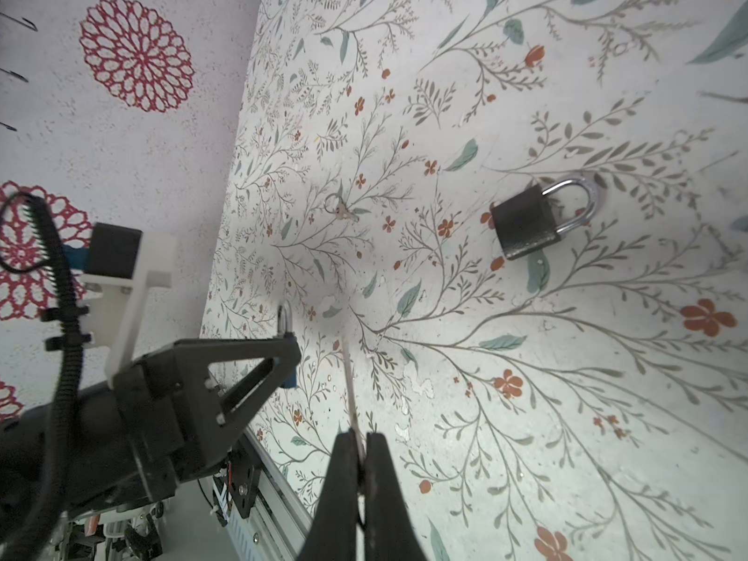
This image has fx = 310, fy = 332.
Quick one: is the padlock under 50 millimeters wide? Reply YES or NO.
YES.
what is distance of the padlock to the camera
About 173 millimeters.
